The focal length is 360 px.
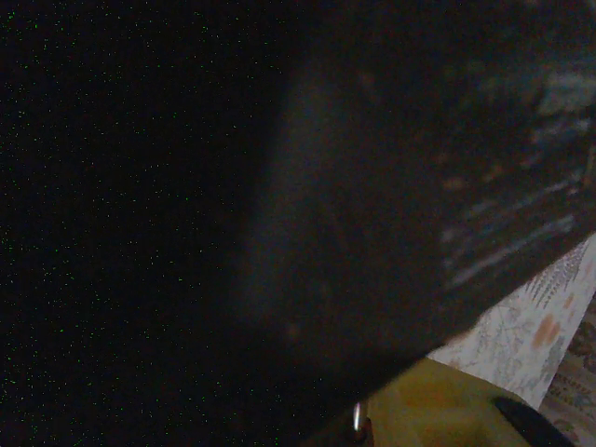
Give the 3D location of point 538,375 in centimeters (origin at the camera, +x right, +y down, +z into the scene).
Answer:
(26.9, 17.2, 40.6)

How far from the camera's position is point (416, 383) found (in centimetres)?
7.2

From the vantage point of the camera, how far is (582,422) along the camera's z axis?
46.3 cm

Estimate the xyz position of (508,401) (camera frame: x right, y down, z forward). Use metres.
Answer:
(0.035, 0.030, 0.061)

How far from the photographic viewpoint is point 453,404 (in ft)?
0.208

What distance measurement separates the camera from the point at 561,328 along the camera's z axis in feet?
1.300

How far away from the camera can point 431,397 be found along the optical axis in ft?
0.237

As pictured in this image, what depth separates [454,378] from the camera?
0.069m

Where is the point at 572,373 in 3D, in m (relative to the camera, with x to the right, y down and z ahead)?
(0.364, 0.201, 0.482)

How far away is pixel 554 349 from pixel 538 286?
161 mm

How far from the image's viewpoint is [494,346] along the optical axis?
0.289 m

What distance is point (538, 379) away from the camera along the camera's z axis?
41.1 cm

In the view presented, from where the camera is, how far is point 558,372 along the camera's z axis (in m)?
0.494
